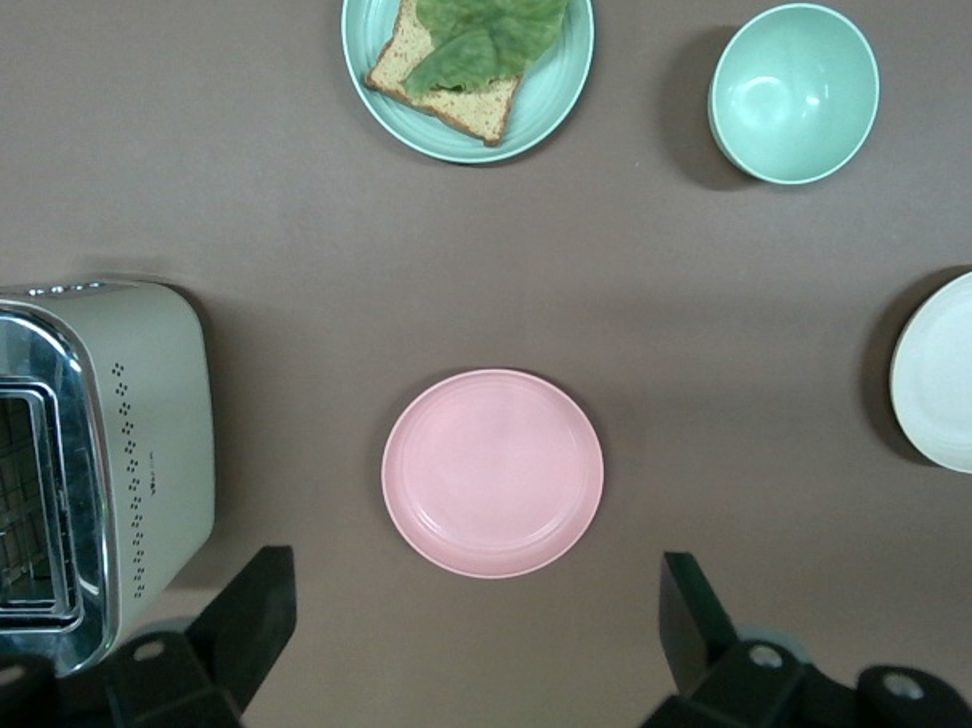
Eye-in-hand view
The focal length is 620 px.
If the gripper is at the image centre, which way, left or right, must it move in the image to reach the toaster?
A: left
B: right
A
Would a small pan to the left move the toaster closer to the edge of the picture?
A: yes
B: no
B
